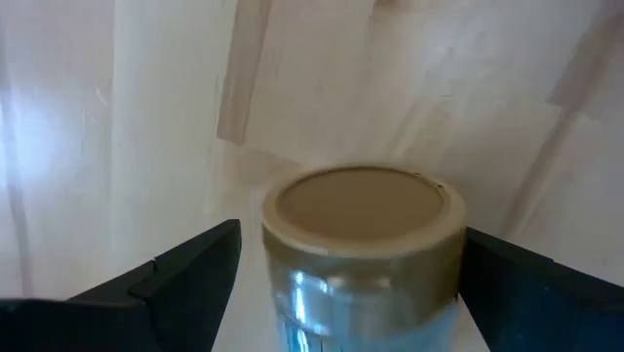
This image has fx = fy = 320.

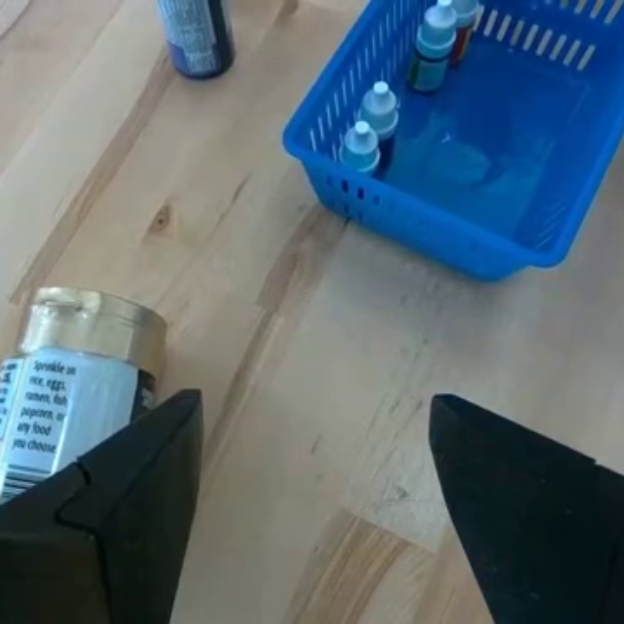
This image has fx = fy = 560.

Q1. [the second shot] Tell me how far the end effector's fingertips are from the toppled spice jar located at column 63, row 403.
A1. The fingertips are 11 cm from the toppled spice jar located at column 63, row 403.

